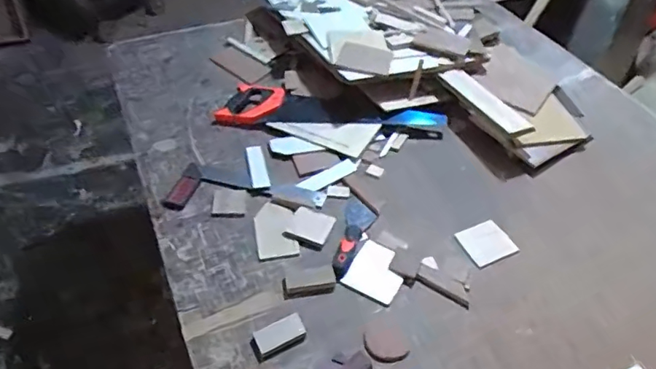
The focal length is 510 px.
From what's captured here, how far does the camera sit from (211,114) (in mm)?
1179

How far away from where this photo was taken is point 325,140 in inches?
44.43

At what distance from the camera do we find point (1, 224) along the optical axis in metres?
1.83

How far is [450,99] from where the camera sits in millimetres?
1197

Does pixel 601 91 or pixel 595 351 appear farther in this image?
pixel 601 91

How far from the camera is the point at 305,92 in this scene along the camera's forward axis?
1209mm

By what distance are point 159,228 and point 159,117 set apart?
11.35 inches

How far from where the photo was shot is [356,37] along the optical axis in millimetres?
1173

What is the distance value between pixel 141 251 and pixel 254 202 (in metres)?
1.07

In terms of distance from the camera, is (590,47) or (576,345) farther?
(590,47)

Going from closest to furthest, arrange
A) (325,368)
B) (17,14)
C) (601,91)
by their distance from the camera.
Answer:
(325,368) → (601,91) → (17,14)

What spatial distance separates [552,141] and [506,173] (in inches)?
4.63

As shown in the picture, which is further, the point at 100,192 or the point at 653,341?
the point at 100,192

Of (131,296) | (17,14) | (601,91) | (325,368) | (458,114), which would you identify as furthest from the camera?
(17,14)

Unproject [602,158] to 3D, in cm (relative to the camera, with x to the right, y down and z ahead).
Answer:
(61.3, -5.8, 113.3)

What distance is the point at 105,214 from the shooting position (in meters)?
1.93

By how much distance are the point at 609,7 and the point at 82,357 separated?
217.7cm

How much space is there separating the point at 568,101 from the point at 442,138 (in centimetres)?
37.4

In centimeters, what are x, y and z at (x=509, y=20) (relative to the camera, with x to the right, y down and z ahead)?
(55.4, -50.1, 154.5)

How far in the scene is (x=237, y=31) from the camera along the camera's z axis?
1334mm

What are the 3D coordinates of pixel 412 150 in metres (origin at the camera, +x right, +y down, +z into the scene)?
(0.193, -0.077, 1.154)

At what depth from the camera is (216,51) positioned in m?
1.30

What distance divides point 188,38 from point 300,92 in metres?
0.36
